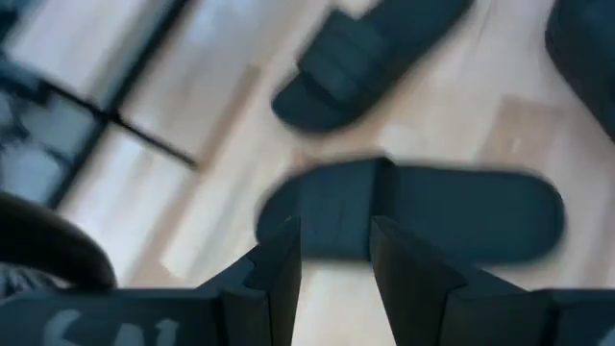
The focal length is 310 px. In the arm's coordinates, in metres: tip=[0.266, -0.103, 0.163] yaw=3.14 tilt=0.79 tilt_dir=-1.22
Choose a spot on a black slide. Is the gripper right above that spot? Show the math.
Black slide: at (485, 212)
Where the gripper would land: (392, 271)
Offset right in the image ≈ 0.074 m
Offset up in the image ≈ 0.035 m
Image right, in the arm's axes = (cos(yaw), sin(yaw)) = (cos(3.14), sin(3.14)) = (-1.000, 0.002)
Image up, in the arm's axes = (-sin(yaw), cos(yaw)) = (-0.002, -1.000)
Move = offset right × image right + offset up × image up = 0.074 × (-1.000, 0.002) + 0.035 × (-0.002, -1.000) = (-0.074, -0.035) m
New position = tip + move = (0.266, -0.103) + (-0.074, -0.035) = (0.192, -0.138) m
Length of the move = √((-0.074)² + (-0.035)²) = 0.082 m
Lined up (within 0.02 m)? 0.082 ≥ 0.02, so no
